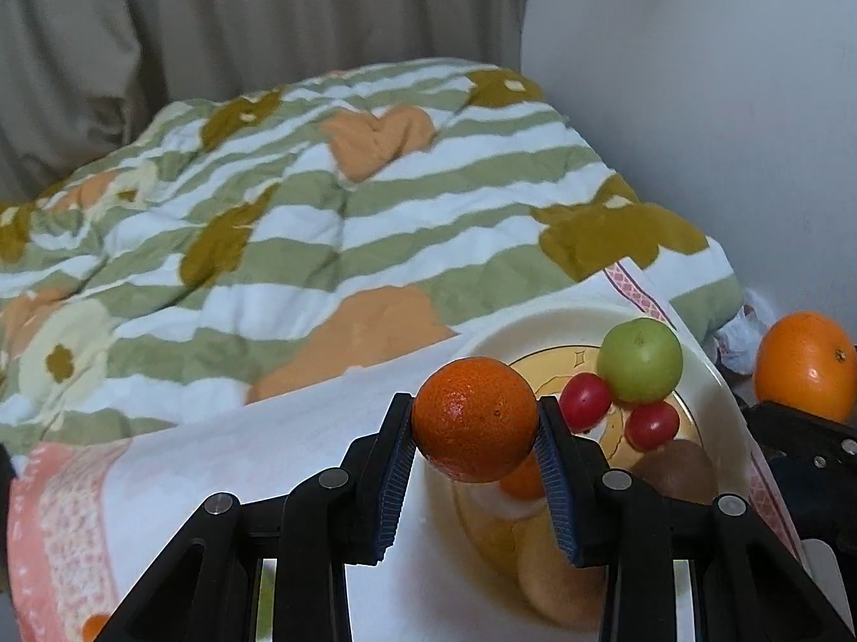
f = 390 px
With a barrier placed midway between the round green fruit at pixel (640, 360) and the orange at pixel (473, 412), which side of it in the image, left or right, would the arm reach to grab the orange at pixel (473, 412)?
left
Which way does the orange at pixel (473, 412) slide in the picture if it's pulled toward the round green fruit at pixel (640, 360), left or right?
right
